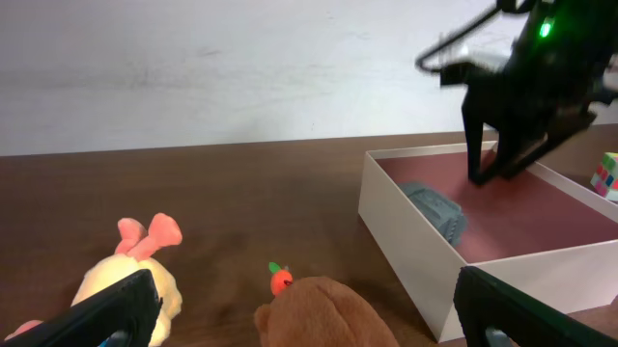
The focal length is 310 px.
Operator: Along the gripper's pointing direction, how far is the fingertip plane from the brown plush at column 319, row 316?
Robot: 2.4 in
